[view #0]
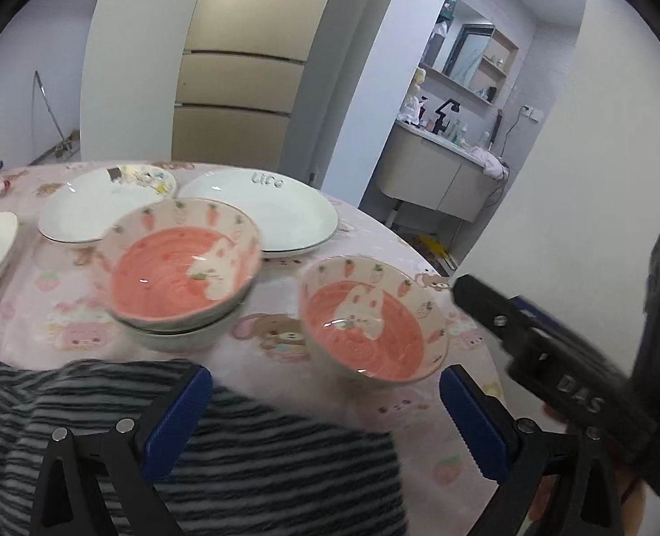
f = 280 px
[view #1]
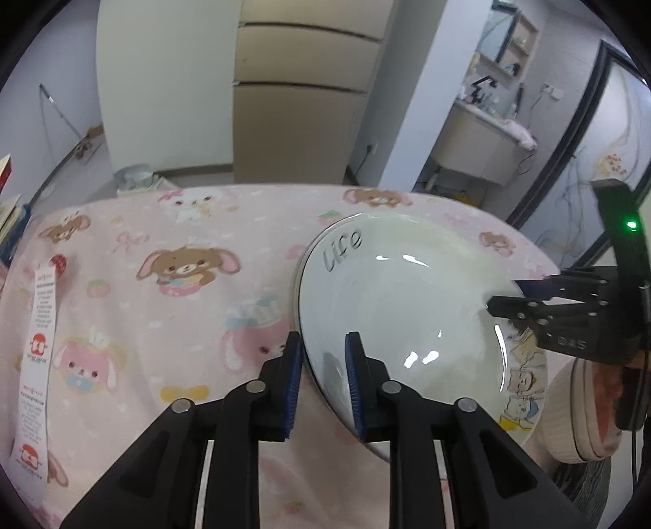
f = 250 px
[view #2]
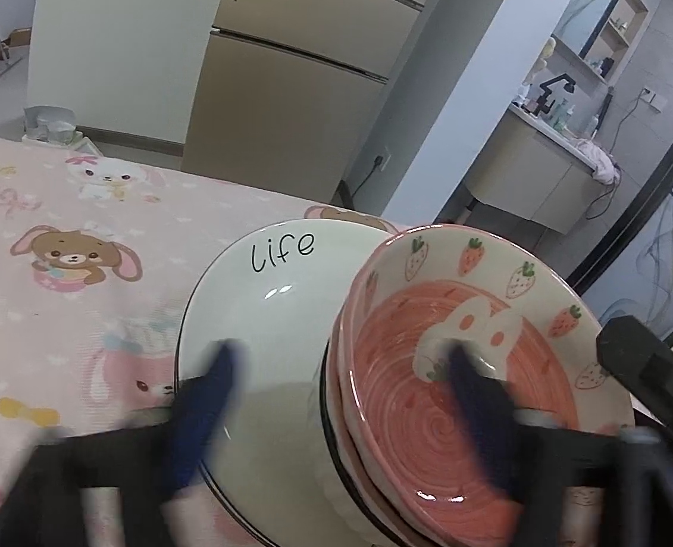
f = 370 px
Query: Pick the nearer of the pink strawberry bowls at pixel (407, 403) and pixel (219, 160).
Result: pink strawberry bowls at pixel (407, 403)
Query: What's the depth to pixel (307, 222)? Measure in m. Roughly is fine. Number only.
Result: 0.2
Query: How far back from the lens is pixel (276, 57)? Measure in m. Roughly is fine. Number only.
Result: 0.8
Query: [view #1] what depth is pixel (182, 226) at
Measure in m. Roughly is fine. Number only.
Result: 0.2
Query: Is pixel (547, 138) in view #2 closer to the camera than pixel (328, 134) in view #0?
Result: Yes.
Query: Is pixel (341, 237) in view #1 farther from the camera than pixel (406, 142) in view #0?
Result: No.
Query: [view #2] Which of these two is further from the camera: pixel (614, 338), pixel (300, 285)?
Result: pixel (300, 285)
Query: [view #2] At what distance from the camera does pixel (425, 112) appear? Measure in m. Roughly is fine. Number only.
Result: 1.2
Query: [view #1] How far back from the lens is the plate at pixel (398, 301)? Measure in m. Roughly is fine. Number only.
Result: 0.2
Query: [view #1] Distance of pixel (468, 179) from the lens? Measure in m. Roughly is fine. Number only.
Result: 1.9
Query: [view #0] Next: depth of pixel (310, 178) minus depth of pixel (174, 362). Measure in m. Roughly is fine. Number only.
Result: 1.5
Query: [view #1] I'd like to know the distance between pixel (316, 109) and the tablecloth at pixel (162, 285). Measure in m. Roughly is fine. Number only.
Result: 0.9
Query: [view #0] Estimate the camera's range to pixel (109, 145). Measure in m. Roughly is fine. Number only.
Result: 1.3
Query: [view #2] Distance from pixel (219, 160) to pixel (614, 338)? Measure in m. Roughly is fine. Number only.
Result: 1.1
